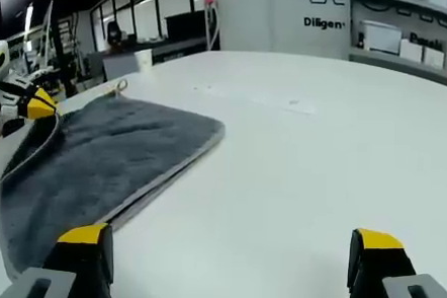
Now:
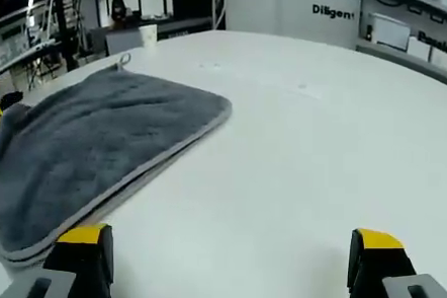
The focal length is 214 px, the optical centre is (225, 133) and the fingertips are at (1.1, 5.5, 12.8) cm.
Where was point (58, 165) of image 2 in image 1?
[62, 191]
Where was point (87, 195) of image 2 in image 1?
[91, 216]
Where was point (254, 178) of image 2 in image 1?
[247, 196]
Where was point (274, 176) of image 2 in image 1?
[267, 192]
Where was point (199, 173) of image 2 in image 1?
[195, 194]
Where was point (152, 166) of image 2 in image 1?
[151, 188]
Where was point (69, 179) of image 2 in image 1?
[73, 204]
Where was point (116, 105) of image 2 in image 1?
[115, 132]
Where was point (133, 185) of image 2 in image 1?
[135, 207]
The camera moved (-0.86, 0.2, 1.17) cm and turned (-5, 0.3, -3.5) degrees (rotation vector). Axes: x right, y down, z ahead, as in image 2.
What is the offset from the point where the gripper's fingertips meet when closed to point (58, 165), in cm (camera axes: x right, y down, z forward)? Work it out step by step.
In image 1: (62, 191)
Lens distortion: too large to triangulate
Depth ≈ 17.5 cm
Right of the camera ≈ -17.8 cm
Down from the camera ≈ 3.4 cm
Offset = (right, down, depth) - fingertips = (-17.8, 3.4, 17.5) - (1.1, 5.5, 12.8) = (-18.9, -2.1, 4.7) cm
Between the fingers? no
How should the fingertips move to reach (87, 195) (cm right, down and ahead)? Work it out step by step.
In image 1: (91, 216)
Lens distortion: too large to triangulate
Depth ≈ 14.6 cm
Right of the camera ≈ -11.5 cm
Down from the camera ≈ 5.1 cm
Offset = (right, down, depth) - fingertips = (-11.5, 5.1, 14.6) - (1.1, 5.5, 12.8) = (-12.6, -0.4, 1.8) cm
Between the fingers? no
